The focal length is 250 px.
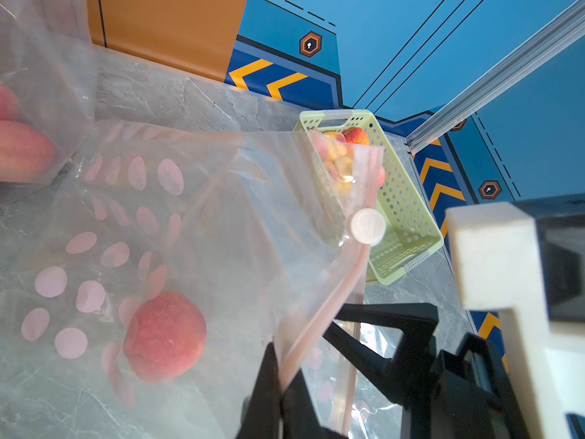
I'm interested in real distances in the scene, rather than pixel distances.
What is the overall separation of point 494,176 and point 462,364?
64.0cm

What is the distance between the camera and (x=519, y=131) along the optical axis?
57.7cm

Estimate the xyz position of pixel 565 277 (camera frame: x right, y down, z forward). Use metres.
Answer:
(0.076, 0.015, 0.073)

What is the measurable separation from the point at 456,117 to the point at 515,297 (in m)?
0.756

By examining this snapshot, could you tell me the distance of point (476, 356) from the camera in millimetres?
138

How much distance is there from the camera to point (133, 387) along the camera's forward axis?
25.6 cm

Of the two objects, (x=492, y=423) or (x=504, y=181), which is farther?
(x=504, y=181)

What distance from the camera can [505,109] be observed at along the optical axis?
0.601m

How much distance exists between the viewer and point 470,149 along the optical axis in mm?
662

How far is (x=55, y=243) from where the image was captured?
0.868ft

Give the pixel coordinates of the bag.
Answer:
[227,228]

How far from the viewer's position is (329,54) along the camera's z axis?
19.35 inches

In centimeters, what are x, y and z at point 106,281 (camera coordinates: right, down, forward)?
(-21.4, 6.6, 27.5)

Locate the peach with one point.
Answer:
(165,336)

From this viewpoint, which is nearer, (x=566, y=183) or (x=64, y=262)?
(x=64, y=262)

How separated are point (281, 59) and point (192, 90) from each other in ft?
0.602

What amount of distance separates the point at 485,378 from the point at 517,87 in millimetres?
716

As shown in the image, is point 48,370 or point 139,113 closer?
point 48,370

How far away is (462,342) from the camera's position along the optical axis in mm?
149
